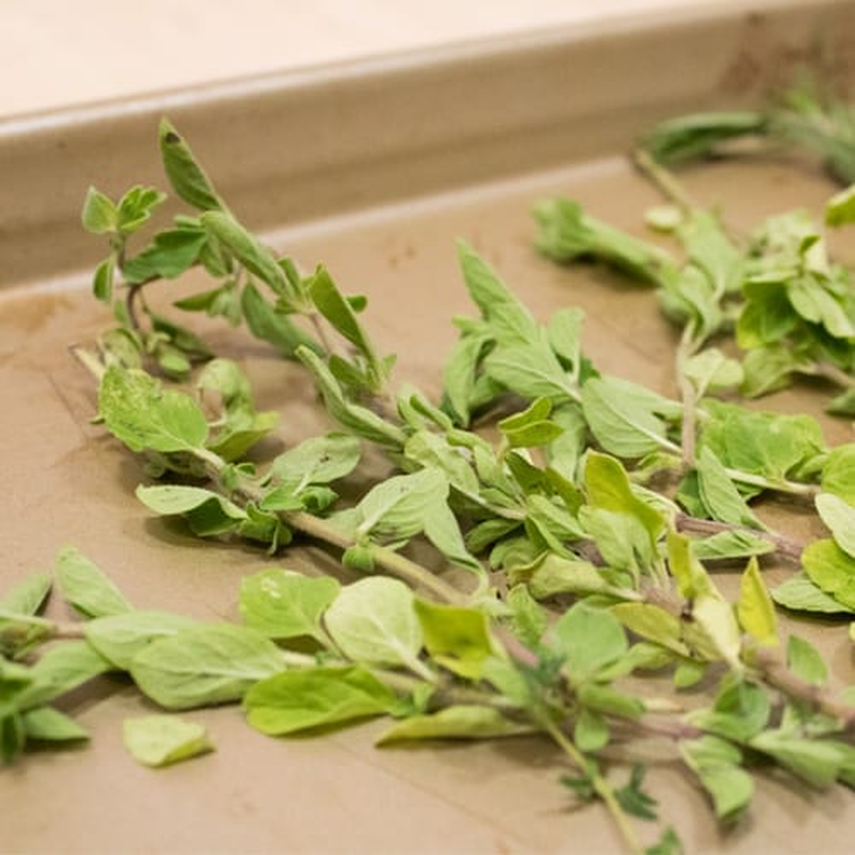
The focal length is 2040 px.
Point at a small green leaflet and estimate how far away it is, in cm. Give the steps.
Pixel: (315, 700)
Endpoints: (245, 708), (390, 691)
Apparent size = sqrt((390 - 245)**2 + (708 - 691)**2) = 146 px
Physical size ~ 2.2 cm
Distance = focal length * physical size / apparent size = 2040 * 2.2 / 146 = 30.7 cm
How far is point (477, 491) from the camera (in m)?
0.336
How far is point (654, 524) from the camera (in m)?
0.314
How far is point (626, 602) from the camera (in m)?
0.316
